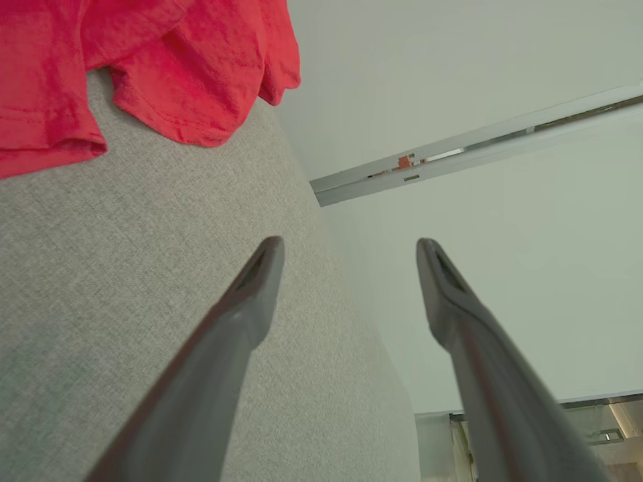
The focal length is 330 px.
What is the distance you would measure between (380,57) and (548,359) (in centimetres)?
99.2

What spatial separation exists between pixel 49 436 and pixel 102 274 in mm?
68

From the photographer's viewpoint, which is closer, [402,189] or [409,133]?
[409,133]

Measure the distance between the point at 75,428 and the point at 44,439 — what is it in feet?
0.04

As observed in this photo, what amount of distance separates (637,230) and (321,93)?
2.544 ft

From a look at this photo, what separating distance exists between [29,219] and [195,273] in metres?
0.09

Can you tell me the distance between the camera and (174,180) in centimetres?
20.9

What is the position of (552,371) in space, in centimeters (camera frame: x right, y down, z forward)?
(72.8, 41.1, 99.1)

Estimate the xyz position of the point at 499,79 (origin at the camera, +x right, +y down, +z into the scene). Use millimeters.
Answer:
(336, -305, 583)

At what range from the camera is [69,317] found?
14.4cm

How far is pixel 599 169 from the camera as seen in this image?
635mm

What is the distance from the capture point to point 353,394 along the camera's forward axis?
0.40 m

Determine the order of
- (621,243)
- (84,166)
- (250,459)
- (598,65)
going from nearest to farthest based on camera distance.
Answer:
(84,166)
(250,459)
(598,65)
(621,243)

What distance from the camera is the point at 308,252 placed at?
0.37 meters

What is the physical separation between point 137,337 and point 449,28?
2.165 feet

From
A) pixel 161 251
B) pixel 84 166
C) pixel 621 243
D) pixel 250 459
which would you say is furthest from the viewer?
pixel 621 243

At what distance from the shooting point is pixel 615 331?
84.3 centimetres

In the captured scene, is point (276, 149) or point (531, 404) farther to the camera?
point (276, 149)

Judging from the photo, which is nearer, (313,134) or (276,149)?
(276,149)

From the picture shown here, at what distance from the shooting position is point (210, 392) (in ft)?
0.21

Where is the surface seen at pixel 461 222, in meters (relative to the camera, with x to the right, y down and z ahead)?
(0.334, -0.045, 0.765)

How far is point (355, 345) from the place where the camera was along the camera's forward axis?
44.8 centimetres

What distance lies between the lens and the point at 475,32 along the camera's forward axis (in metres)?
0.55
